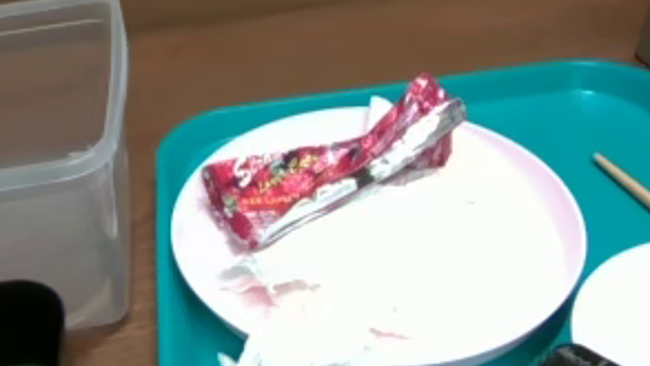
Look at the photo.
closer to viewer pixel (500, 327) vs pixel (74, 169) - pixel (74, 169)
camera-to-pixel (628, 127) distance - 0.446 m
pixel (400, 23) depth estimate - 0.587 m
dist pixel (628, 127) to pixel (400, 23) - 0.204 m
